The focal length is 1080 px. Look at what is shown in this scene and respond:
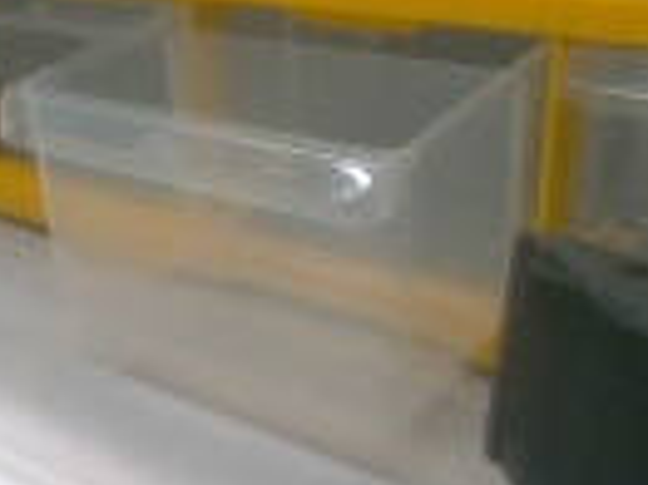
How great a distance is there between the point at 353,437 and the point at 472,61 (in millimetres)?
107

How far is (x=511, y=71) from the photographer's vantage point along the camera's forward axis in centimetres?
28.3

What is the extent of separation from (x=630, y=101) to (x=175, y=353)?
136 mm

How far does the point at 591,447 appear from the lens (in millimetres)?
92

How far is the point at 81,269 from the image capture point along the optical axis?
1.045 ft

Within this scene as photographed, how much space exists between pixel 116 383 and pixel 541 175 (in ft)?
0.462

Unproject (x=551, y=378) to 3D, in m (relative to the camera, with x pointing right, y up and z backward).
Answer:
(0.018, -0.011, -0.096)

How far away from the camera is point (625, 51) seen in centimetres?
28.9

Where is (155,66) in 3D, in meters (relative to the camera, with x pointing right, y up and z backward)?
(-0.053, 0.056, -0.342)

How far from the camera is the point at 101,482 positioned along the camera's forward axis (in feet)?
0.987

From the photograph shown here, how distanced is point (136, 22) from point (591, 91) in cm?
14.9

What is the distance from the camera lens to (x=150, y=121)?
26.3 cm

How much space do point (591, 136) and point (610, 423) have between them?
0.227m

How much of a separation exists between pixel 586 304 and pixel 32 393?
0.900ft

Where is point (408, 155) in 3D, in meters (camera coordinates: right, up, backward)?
(0.017, 0.019, -0.243)

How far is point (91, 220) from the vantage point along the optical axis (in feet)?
1.000

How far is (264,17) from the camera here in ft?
1.126

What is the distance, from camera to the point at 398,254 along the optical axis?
255mm
